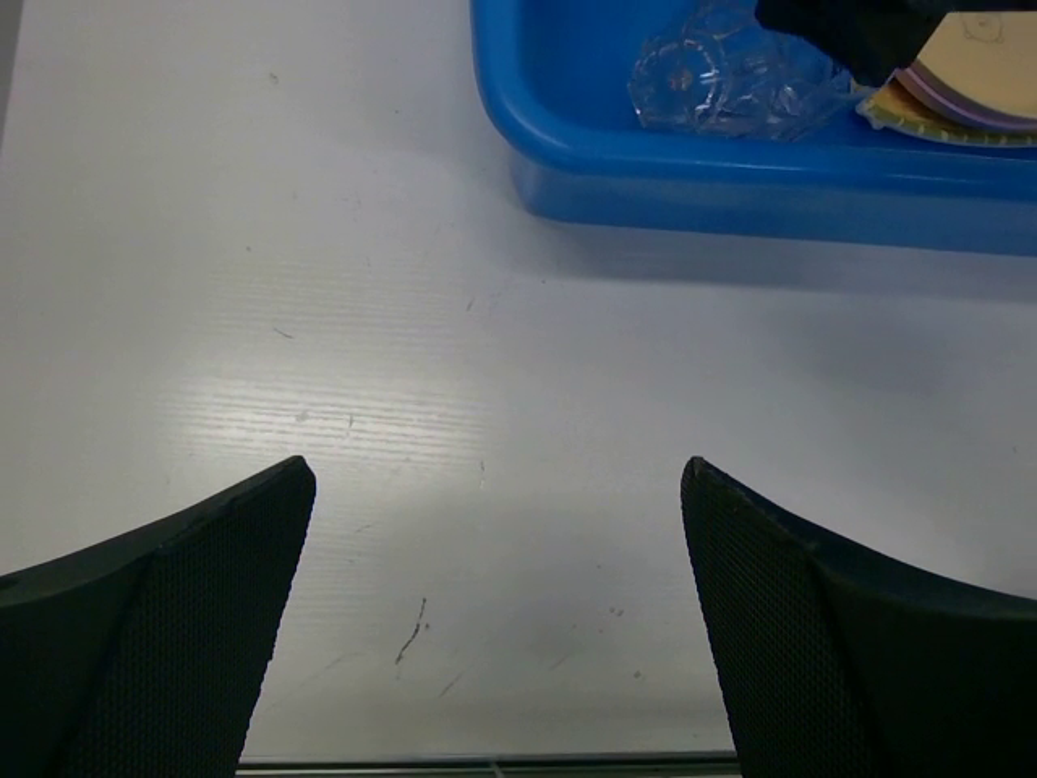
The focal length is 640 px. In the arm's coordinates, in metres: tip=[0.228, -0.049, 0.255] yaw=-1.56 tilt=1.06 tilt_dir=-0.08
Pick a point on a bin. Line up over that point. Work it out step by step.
Bin: at (778, 170)
Where the gripper would land: (449, 488)
Error right in the picture ~ 0.139 m
Error up in the picture ~ 0.141 m
Picture right, in the arm's axes = (cos(yaw), sin(yaw)) = (cos(-1.56), sin(-1.56)) = (0.011, -1.000)
Picture up, in the arm's axes = (-sin(yaw), cos(yaw)) = (1.000, 0.011)
Move = error right * picture right + error up * picture up = 0.139 * (0.011, -1.000) + 0.141 * (1.000, 0.011) = (0.143, -0.137) m
New position = tip + move = (0.228, -0.049) + (0.143, -0.137) = (0.371, -0.186) m
Distance to move = sqrt(0.143**2 + (-0.137)**2) = 0.198 m
Lined up before moving (within 0.02 m)? 0.198 >= 0.02, so no
